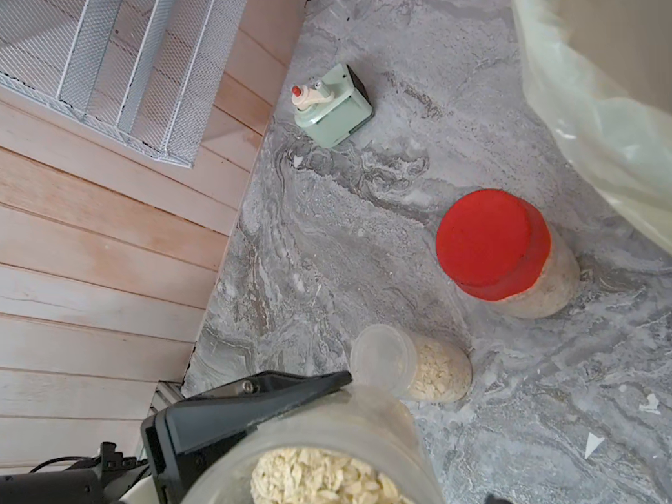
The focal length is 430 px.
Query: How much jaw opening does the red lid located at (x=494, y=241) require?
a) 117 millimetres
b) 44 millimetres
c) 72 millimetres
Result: c) 72 millimetres
